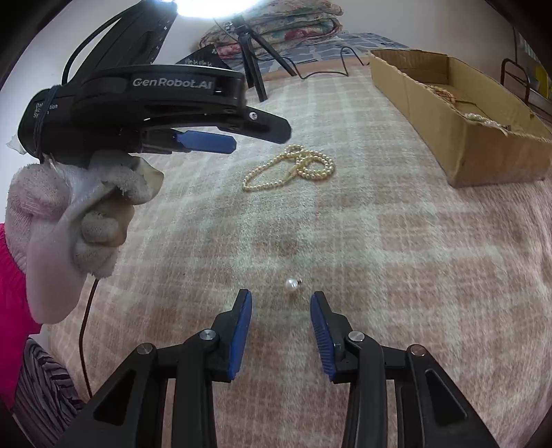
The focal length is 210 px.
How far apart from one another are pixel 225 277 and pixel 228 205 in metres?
0.072

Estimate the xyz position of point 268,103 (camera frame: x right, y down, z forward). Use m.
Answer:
(-0.015, -0.227, 0.302)

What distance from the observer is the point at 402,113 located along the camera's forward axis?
0.189m

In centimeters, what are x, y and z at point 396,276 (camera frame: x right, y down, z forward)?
(7.3, 2.3, 11.5)

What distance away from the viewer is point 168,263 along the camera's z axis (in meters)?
0.183

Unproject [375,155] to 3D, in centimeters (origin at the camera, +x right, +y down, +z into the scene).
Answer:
(9.0, -7.7, 16.9)

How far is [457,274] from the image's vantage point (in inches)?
3.87

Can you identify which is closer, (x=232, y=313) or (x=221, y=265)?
(x=232, y=313)

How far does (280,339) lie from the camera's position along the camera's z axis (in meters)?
0.121

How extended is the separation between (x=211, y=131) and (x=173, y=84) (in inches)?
11.36

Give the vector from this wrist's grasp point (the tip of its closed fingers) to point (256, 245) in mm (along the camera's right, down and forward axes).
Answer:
(-17, -32, 32)

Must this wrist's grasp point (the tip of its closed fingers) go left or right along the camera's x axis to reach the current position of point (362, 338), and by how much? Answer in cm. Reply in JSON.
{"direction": "right", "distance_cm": 3.3}

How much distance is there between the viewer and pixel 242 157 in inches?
9.10

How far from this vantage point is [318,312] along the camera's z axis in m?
0.098

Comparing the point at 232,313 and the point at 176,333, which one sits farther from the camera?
the point at 176,333

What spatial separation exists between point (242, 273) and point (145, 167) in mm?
102

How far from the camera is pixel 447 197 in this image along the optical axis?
125 mm

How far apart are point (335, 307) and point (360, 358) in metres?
0.057

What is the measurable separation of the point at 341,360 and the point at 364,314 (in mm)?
51

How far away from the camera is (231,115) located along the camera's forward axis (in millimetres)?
97

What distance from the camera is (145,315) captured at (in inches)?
6.41

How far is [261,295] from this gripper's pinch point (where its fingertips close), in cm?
1.6

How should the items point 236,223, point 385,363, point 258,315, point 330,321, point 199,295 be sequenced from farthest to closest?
point 236,223
point 199,295
point 258,315
point 330,321
point 385,363

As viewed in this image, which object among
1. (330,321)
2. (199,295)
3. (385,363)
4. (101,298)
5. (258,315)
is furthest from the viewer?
(101,298)

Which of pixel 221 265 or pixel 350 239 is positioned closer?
pixel 350 239

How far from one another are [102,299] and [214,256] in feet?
0.630

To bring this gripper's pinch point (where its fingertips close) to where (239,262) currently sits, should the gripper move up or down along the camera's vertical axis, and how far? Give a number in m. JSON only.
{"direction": "up", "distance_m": 0.019}
